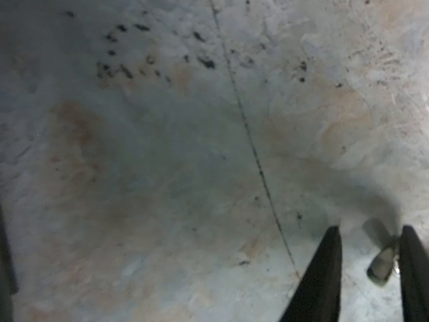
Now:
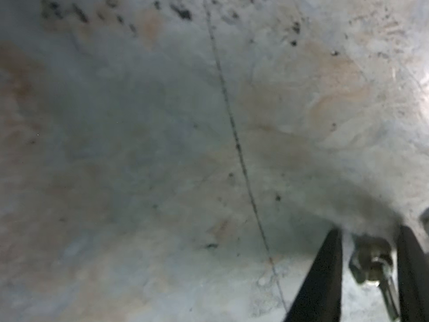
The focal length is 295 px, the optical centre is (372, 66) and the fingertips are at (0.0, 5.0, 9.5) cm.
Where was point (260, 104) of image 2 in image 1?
[278, 134]
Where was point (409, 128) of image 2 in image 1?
[412, 146]
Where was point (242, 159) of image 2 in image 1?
[265, 184]
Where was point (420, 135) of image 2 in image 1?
[423, 152]
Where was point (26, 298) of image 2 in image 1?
[92, 315]
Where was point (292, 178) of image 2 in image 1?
[310, 198]
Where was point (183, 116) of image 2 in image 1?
[213, 149]
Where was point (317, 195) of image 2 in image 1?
[334, 213]
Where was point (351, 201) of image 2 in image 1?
[365, 216]
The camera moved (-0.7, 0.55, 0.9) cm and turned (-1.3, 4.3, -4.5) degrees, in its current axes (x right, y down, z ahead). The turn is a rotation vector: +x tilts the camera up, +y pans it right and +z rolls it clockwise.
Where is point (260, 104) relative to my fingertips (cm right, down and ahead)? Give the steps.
In image 1: (278, 134)
Lens distortion: small, but non-square pixels can throw off triangulation
Depth ≈ 8.2 cm
Right of the camera = (x - centre x) · depth / focal length = (260 - 372) · 8.2 / 295 = -3.1 cm
Down from the camera = (y - centre y) · depth / focal length = (104 - 66) · 8.2 / 295 = 1.1 cm
From the fingertips = (right, down, depth) - fingertips = (-3.1, 1.1, 8.2) - (0.0, 5.0, 9.5) = (-3.1, -3.9, -1.3) cm
If I closed now, would that point be between the fingertips? no
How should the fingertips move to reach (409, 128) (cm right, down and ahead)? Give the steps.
In image 1: (412, 146)
Lens distortion: small
Corrected for the turn = (412, 146) rotated by (1.3, -4.3, 4.5) degrees = (383, 140)
Parallax in x = 383 - 409 = -26 px
Pixels from centre = 383 - 372 = 11 px
Depth = (focal length · move right - pixels from centre · move ahead) / parallax = (295 · (-0.7) - 11 · 0.9) / (-26) = (-206.5 - 9.9) / (-26) = -216.4 / (-26) = 8.3 cm
Right of the camera ≈ 1.0 cm
Down from the camera ≈ 1.6 cm
From the fingertips = (right, down, depth) - fingertips = (1.0, 1.6, 8.3) - (0.0, 5.0, 9.5) = (1.0, -3.4, -1.2) cm
If I closed now, would that point be between the fingertips? no
